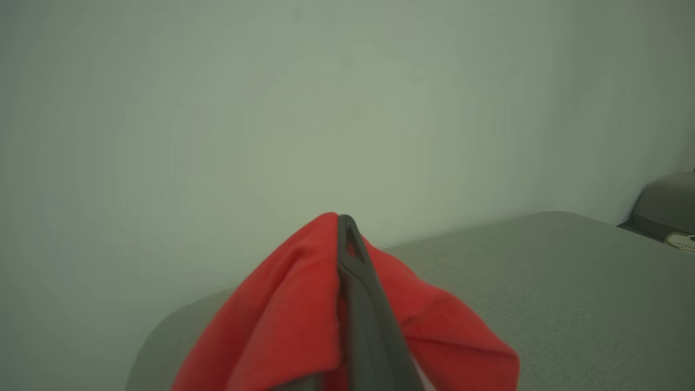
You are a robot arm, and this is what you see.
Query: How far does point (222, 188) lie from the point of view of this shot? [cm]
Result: 36.2 cm
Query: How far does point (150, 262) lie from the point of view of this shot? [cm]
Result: 36.7 cm
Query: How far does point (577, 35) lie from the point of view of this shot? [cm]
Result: 47.1 cm
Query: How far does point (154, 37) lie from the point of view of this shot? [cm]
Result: 26.8 cm
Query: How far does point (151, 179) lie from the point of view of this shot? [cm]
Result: 32.4 cm
